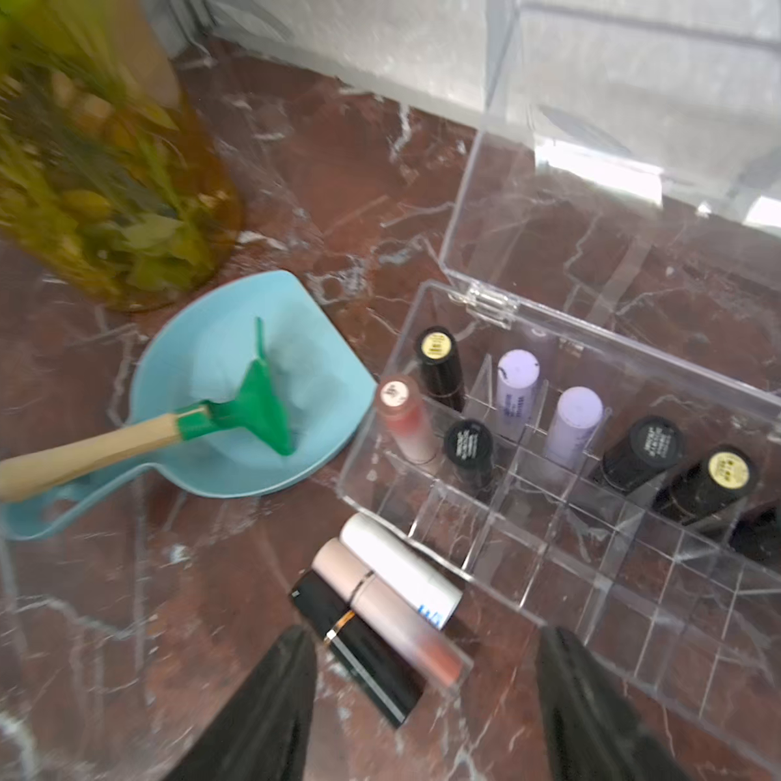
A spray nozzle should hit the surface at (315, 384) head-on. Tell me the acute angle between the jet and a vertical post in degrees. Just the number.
1
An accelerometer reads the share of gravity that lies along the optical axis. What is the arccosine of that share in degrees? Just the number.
27
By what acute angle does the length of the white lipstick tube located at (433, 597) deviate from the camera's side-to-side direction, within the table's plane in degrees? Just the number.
38
